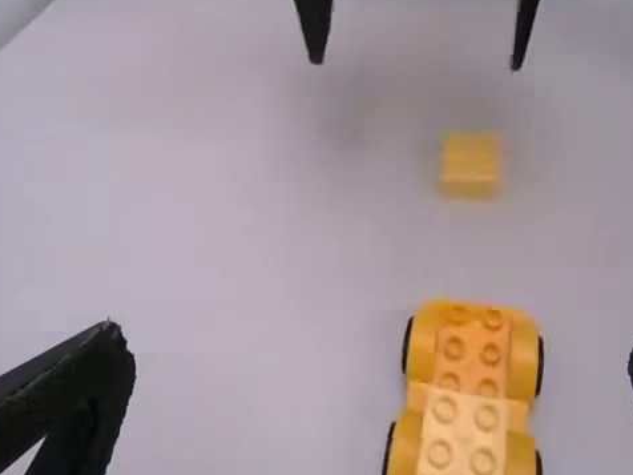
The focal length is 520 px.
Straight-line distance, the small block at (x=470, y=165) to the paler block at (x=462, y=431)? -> Approx. 6 inches.
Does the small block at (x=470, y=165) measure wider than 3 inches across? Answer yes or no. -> No.
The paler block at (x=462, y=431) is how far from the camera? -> Approx. 8 inches.
